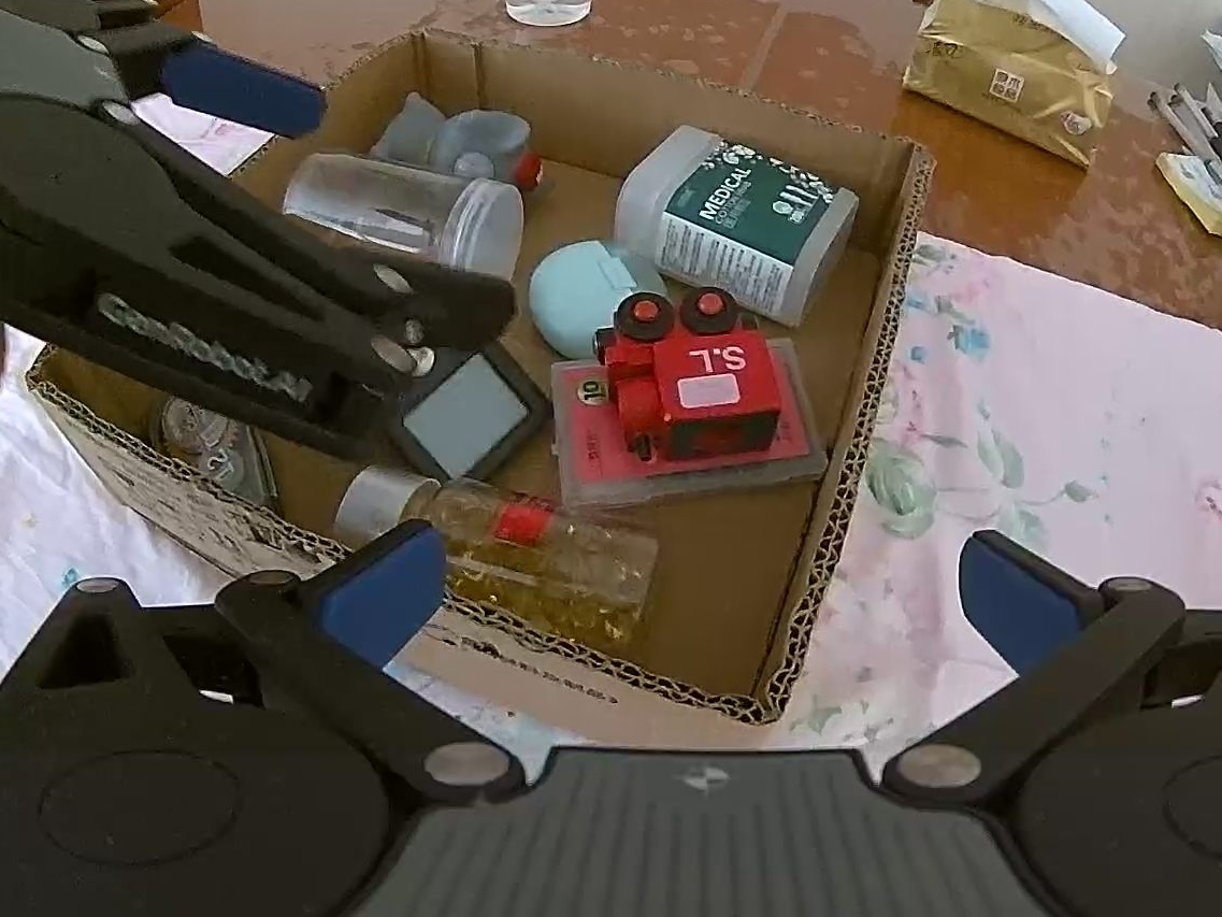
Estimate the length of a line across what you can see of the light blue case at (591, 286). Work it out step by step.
Real size ~ 4.5 cm
Edge pixels: (538, 331), (629, 256)
Size in the image = sqrt((629 - 538)**2 + (331 - 256)**2) = 118 px
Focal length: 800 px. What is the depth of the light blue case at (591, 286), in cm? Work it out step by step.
Distance from the camera = focal length * real size / size in the image = 800 * 4.5 / 118 = 30.5 cm
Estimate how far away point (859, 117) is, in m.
0.461
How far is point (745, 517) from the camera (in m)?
0.259
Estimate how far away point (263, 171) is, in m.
0.281
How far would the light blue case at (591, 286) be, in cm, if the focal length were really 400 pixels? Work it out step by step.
Distance from the camera = focal length * real size / size in the image = 400 * 4.5 / 118 = 15.3 cm
